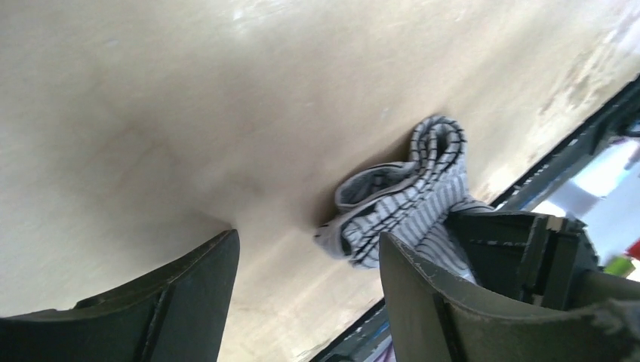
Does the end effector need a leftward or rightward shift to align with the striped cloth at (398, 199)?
Right.
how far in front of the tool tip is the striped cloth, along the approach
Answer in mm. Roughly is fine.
Approximately 39 mm.
